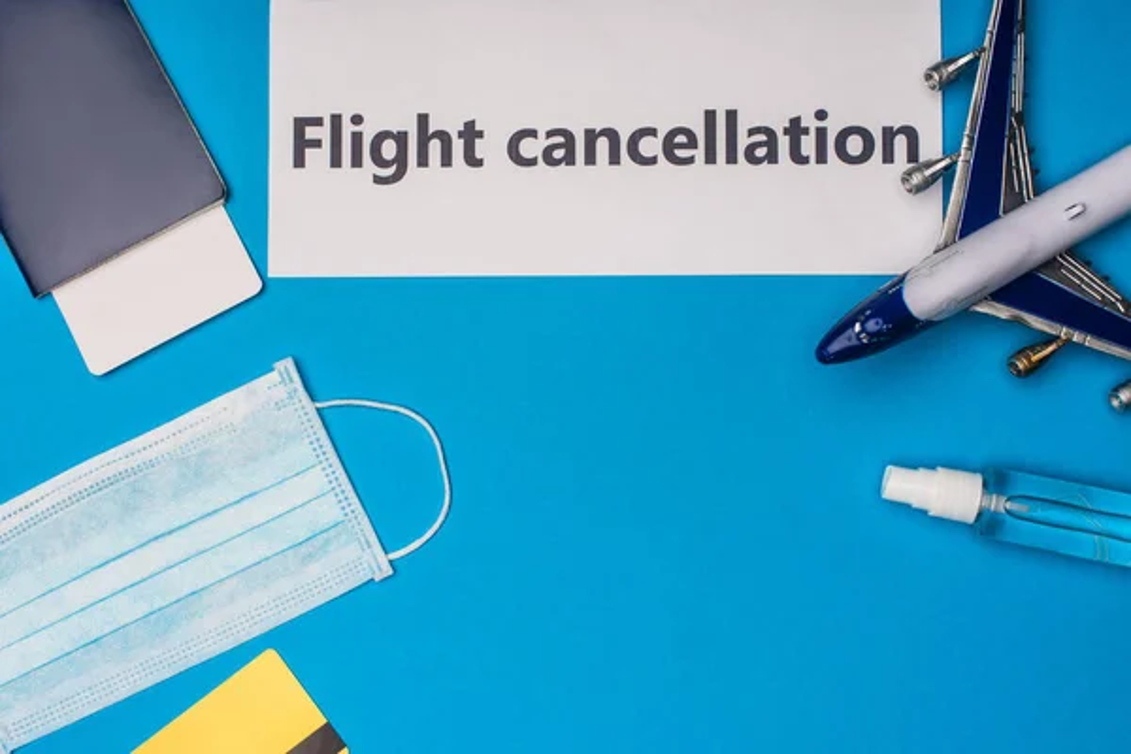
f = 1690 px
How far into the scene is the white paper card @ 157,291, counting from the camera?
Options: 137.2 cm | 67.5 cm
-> 67.5 cm
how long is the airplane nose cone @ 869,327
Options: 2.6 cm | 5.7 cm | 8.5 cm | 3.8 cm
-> 3.8 cm
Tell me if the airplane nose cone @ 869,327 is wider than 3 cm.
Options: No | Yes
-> No
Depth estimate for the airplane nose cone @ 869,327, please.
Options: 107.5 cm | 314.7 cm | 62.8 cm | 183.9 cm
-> 62.8 cm
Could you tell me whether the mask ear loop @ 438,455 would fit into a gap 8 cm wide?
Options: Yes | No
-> Yes
